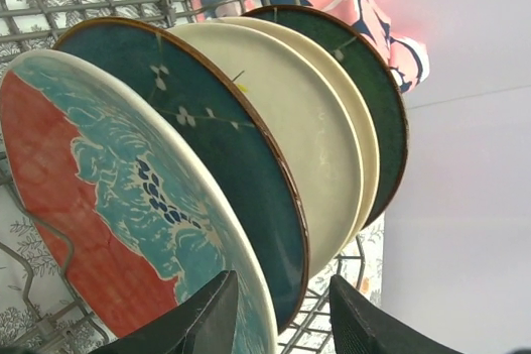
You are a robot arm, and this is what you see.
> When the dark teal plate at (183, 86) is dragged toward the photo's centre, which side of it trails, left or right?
Left
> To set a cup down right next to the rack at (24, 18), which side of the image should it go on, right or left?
Left
